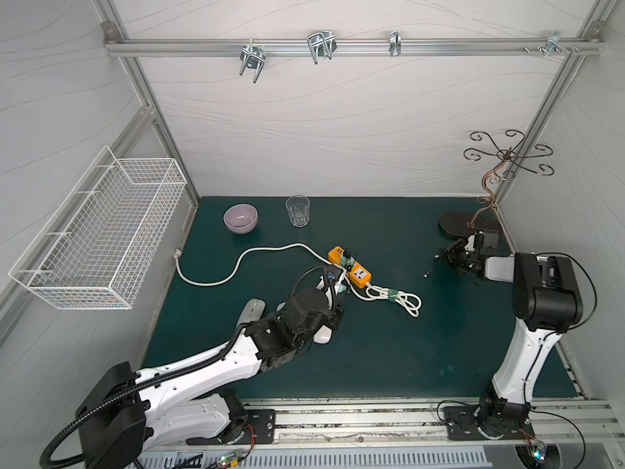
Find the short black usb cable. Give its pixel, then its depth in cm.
(427, 275), 101.8 cm
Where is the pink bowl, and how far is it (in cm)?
(240, 218), 113.0 cm
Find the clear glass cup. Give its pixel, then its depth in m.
(298, 206), 1.159 m
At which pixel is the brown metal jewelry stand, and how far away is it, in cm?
(475, 227), 113.9 cm
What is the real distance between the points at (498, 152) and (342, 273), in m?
0.612
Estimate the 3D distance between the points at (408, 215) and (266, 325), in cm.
72.7
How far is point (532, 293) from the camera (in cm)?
55.7
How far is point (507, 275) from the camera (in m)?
0.684
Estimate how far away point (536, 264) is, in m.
0.592
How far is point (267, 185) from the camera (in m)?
1.225
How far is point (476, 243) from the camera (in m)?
0.902
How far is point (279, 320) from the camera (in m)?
0.605
